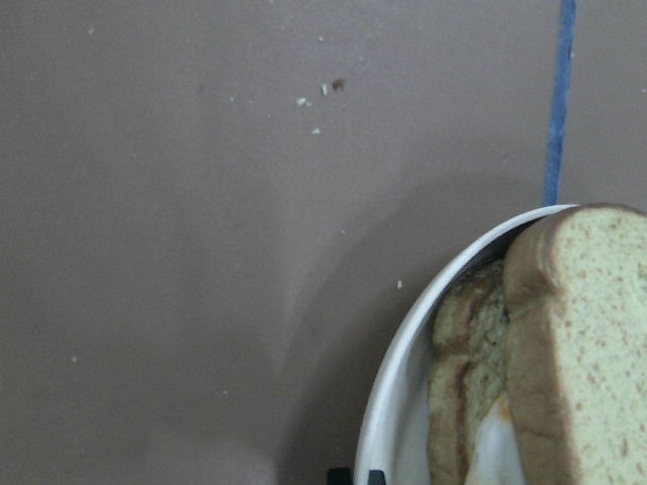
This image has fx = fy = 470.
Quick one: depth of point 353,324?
It's about 17.7cm away.
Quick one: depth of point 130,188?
It's about 14.7cm away.
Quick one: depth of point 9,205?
It's about 13.4cm away.
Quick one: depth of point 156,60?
It's about 15.0cm away.
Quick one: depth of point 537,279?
It's about 13.2cm away.
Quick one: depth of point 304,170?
It's about 17.0cm away.
